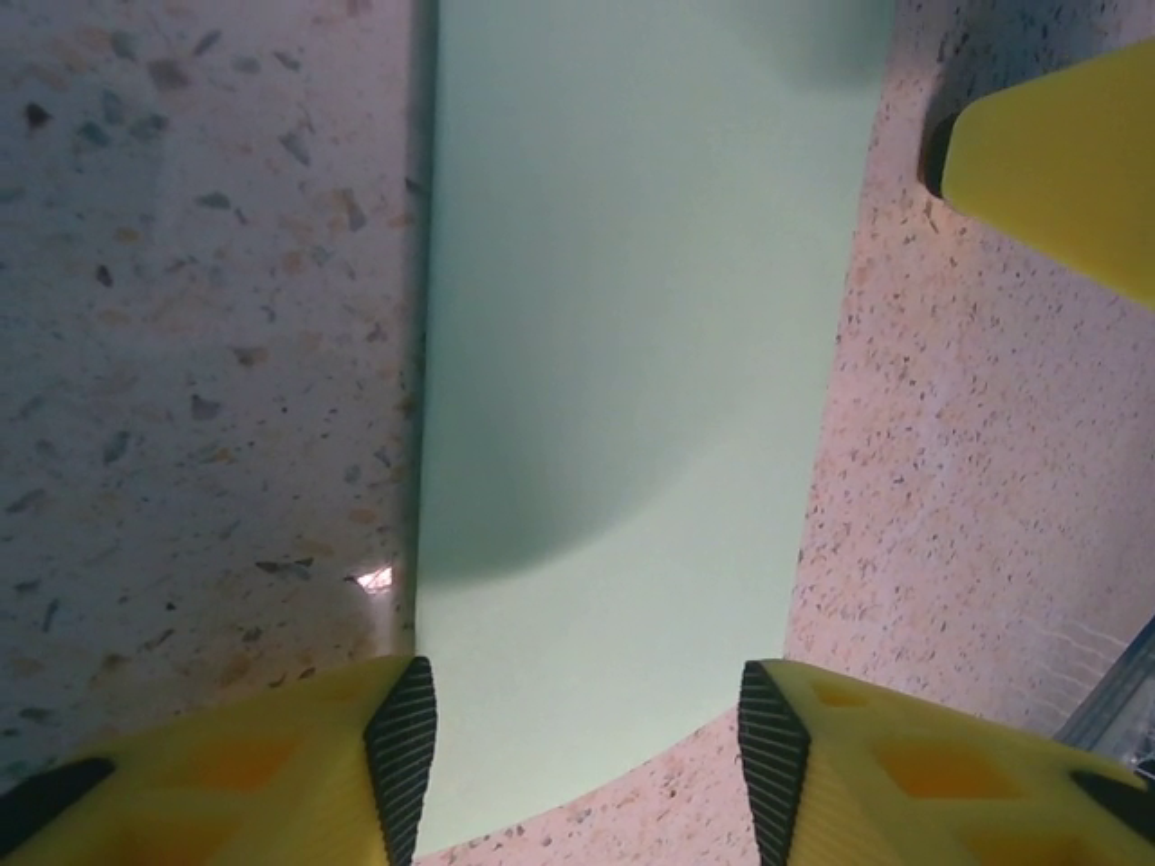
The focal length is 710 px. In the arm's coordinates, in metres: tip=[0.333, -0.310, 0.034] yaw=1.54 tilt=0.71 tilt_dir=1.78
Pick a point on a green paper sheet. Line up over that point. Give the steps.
Green paper sheet: pixel (646, 161)
Spot straight below the gripper: (494, 616)
Gap right in the image ≈ 0.028 m
Gap up in the image ≈ 0.068 m
Image right, in the arm's axes = (cos(yaw), sin(yaw)) = (cos(1.54), sin(1.54)) = (0.031, 1.000)
Image up, in the arm's axes = (-sin(yaw), cos(yaw)) = (-1.000, 0.031)
Move = gap right * image right + gap up * image up = 0.028 * (0.031, 1.000) + 0.068 * (-1.000, 0.031) = (-0.067, 0.030) m
Target = tip + move = (0.333, -0.310) + (-0.067, 0.030) = (0.266, -0.280) m
Length of the move = sqrt((-0.067)^2 + 0.030^2) = 0.073 m
Lined up to begin with (within 0.02 m)? 0.073 >= 0.02, so no
